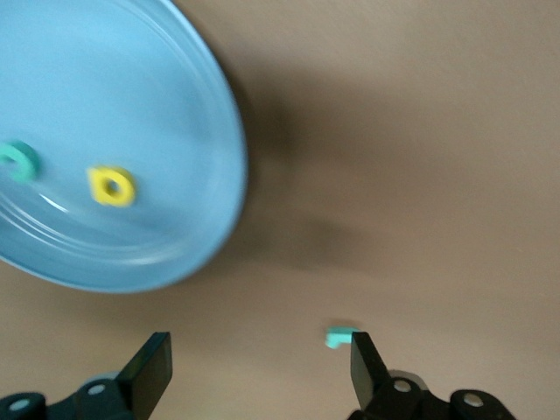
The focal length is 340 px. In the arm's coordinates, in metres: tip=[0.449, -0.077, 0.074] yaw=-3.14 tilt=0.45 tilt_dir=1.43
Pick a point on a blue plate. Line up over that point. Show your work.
Blue plate: at (202, 237)
Where the gripper would land: (275, 243)
Error right in the picture ≈ -0.045 m
Error up in the picture ≈ 0.015 m
Picture right, in the arm's axes = (cos(yaw), sin(yaw)) = (cos(-3.14), sin(-3.14)) = (-1.000, -0.002)
Picture up, in the arm's axes = (-sin(yaw), cos(yaw)) = (0.002, -1.000)
Move = error right × picture right + error up × picture up = -0.045 × (-1.000, -0.002) + 0.015 × (0.002, -1.000) = (0.045, -0.015) m
Goal = tip + move = (0.449, -0.077) + (0.045, -0.015) = (0.494, -0.092) m
Distance to move = √(0.045² + (-0.015)²) = 0.047 m
Lined up already (within 0.02 m)? 0.047 ≥ 0.02, so no
